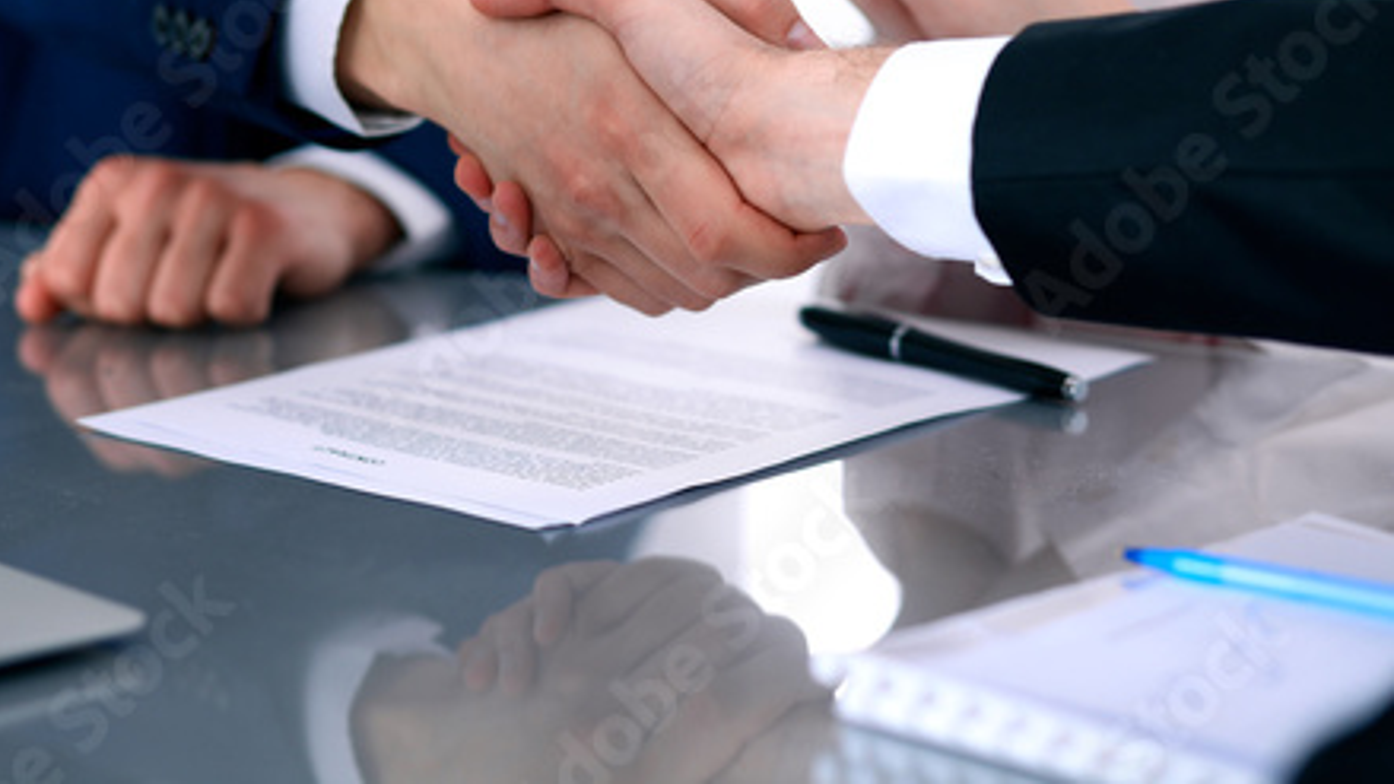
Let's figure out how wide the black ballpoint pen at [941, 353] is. 1.1 cm
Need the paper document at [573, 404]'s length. 34.7 cm
